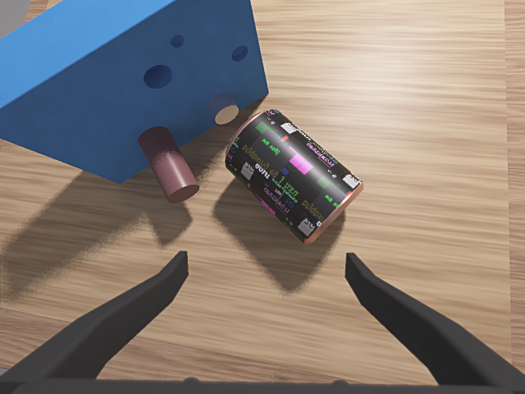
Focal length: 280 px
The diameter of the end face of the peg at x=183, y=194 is 32 mm.
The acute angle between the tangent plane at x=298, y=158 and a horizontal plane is 12 deg.
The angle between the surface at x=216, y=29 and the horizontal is 90 deg.
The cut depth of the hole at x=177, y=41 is 4 mm.
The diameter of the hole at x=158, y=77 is 23 mm.
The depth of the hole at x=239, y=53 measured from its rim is 7 mm.
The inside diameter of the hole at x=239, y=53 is 16 mm.
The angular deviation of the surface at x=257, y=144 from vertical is 80 deg.
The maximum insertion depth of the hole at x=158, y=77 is 20 mm.
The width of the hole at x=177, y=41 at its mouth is 10 mm.
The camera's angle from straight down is 14 deg.
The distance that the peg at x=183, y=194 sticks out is 69 mm.
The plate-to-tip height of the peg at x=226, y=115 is 17 mm.
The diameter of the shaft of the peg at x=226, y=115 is 27 mm.
